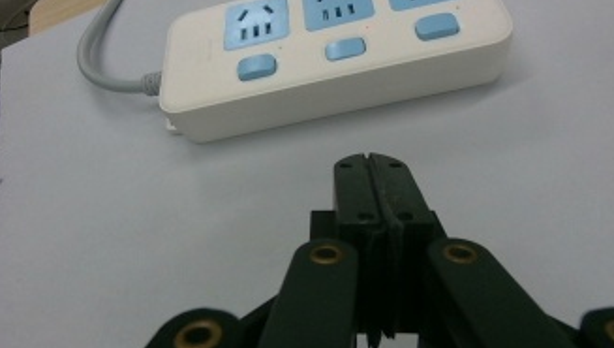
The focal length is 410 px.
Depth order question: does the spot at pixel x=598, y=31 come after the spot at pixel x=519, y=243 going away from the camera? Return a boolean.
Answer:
true
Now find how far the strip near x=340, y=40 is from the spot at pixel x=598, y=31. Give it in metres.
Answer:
around 0.130 metres
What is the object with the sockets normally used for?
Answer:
It is normally used to supply mains electricity to several plugged-in devices at once.
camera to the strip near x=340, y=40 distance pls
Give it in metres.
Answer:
around 0.187 metres
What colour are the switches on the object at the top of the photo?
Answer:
The switches are light blue.
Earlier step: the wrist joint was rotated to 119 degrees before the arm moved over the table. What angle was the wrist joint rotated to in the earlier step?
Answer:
The wrist joint was rotated to 119 degrees.
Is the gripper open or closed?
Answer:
It is closed.
